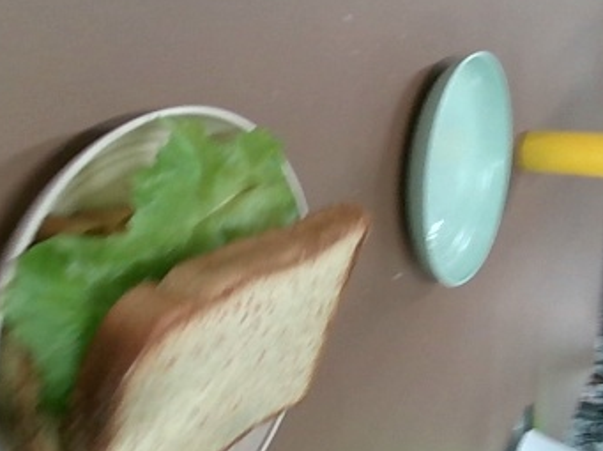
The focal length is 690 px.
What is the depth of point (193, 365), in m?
0.253
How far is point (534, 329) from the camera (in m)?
1.037
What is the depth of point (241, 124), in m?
0.319
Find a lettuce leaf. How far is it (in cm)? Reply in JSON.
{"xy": [211, 191], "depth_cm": 29.3}
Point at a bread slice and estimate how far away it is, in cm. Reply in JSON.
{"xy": [200, 354], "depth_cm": 25.4}
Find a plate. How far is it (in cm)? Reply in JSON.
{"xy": [458, 165], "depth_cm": 64.2}
